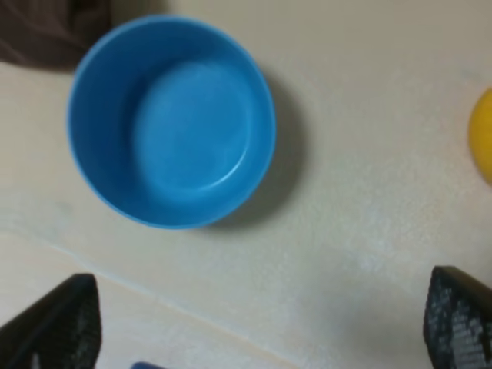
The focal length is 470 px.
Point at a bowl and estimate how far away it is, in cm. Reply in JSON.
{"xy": [171, 111], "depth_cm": 30.2}
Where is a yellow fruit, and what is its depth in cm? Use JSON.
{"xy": [480, 122], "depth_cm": 28.3}
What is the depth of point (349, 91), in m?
0.30
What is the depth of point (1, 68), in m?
0.30
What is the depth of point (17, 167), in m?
0.31
